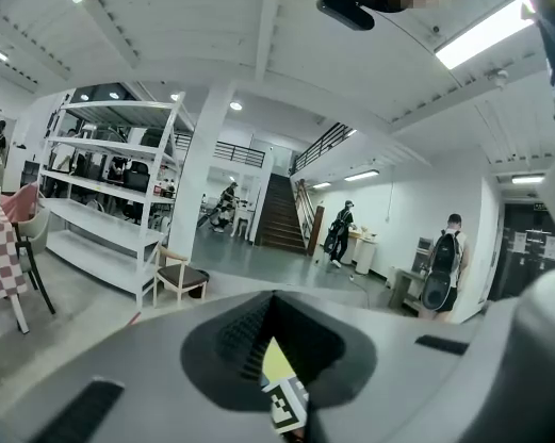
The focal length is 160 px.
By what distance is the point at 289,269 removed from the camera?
2.469 metres

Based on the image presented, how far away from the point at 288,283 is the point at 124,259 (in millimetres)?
2000

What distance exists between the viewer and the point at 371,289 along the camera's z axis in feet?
7.583

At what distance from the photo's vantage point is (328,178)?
14.793 ft

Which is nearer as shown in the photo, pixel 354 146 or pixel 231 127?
pixel 354 146

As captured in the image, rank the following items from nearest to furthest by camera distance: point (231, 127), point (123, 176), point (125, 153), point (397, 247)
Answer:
point (125, 153) → point (123, 176) → point (397, 247) → point (231, 127)

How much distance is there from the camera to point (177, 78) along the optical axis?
1323 mm

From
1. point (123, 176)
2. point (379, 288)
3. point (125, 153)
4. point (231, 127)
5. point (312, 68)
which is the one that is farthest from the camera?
point (231, 127)

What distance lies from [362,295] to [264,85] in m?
3.114

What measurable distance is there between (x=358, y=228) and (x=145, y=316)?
435.6cm

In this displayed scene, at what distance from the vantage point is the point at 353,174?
4.042 metres

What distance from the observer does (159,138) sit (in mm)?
1144

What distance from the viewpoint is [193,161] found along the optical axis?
4.838ft

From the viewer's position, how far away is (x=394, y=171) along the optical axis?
3.035 m

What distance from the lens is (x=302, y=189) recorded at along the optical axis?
4.543 m

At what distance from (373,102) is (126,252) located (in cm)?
370.1

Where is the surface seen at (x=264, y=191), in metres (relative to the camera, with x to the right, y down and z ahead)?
(-0.287, -0.687, 3.561)

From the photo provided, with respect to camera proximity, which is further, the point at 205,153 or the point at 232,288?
the point at 232,288

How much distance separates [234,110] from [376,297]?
6854 mm

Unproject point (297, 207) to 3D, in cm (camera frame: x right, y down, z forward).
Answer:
(58.5, -41.3, 458.7)

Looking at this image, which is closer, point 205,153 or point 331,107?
point 205,153

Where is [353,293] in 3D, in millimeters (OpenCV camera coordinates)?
(1092, 1042, 2116)

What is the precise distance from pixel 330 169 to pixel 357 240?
1964mm
